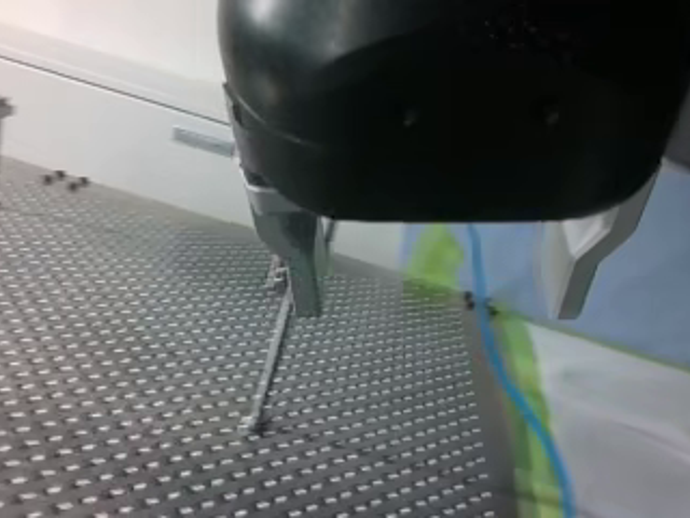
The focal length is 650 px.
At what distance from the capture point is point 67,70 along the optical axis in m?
1.276

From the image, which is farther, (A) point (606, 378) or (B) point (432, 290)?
(B) point (432, 290)

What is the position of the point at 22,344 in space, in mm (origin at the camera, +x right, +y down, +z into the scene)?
(-230, 61, 484)

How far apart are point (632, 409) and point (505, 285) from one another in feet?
1.226

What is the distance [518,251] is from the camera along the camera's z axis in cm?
107.5

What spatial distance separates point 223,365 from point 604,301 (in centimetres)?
68.3

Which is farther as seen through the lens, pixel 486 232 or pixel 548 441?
pixel 486 232

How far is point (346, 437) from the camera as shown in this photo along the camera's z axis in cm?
47.9

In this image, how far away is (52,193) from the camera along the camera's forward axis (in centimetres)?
77.0

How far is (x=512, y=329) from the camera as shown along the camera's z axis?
76.7 centimetres

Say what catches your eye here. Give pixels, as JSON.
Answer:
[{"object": "cable", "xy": [507, 389]}]

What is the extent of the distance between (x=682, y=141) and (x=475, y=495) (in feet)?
3.531

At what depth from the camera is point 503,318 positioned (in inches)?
31.29

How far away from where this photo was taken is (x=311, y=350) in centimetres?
58.7

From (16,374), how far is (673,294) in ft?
3.009

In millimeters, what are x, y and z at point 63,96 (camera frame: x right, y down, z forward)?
(-523, -303, 1273)

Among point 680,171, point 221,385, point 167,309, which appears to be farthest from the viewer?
point 680,171

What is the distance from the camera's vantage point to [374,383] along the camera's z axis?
0.565 m
